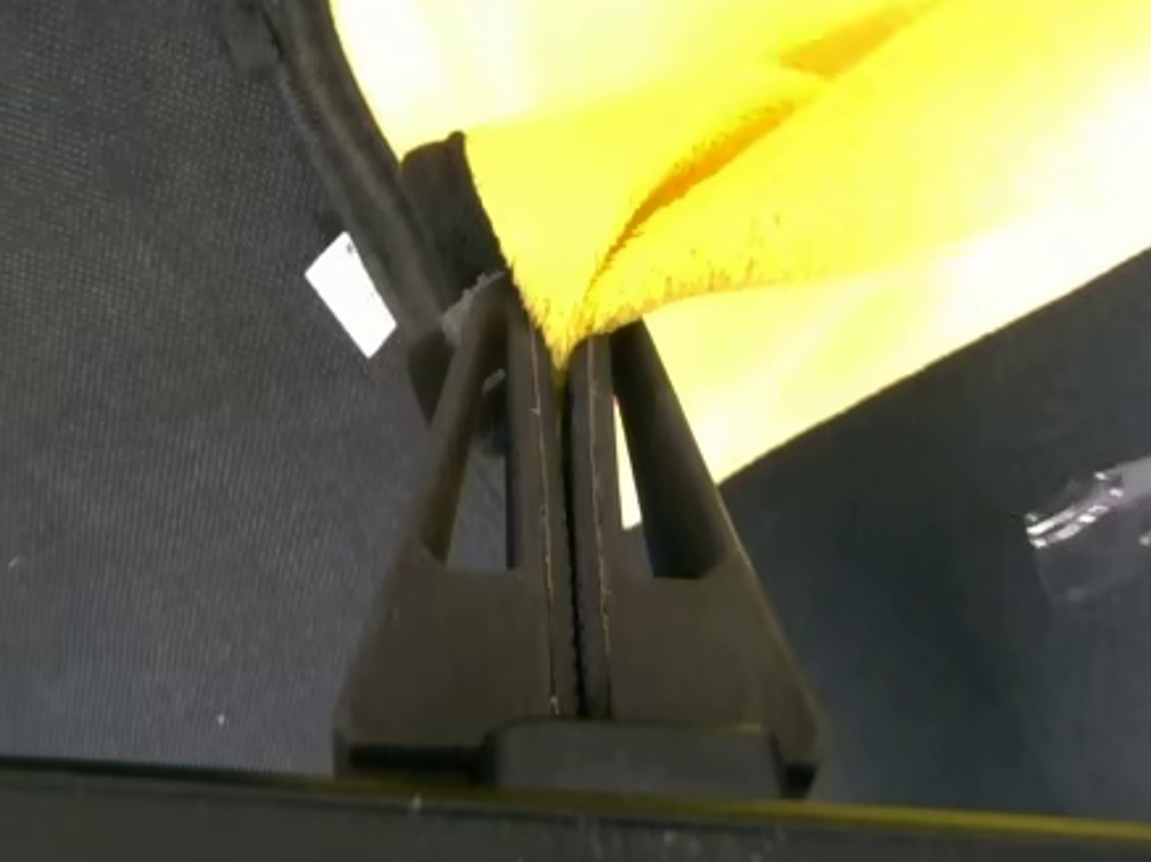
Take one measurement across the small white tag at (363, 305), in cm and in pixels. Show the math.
True span ≈ 2.3 cm
Opposite edges: (324, 253), (386, 335)
Span in the image = sqrt((386 - 324)^2 + (335 - 253)^2) = 103 px
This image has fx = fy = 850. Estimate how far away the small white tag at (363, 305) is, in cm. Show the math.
Depth = focal length * true span / span in the image = 850 * 2.3 / 103 = 19.0 cm
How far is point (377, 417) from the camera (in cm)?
20.8
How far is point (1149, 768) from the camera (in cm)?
25.5
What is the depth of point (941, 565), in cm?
22.8
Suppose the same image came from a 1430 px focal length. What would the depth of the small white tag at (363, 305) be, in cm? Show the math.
Depth = focal length * true span / span in the image = 1430 * 2.3 / 103 = 31.9 cm
